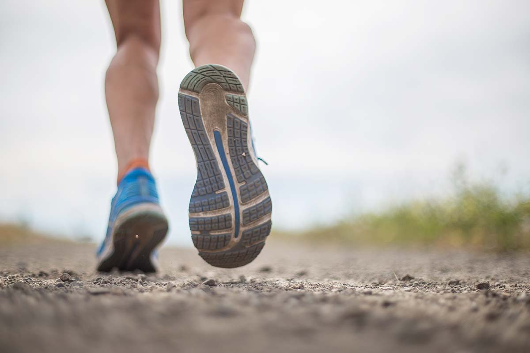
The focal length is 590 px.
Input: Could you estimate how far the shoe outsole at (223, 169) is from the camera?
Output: Somewhere near 810 millimetres.
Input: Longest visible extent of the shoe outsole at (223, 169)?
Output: I'd guess 280 millimetres.
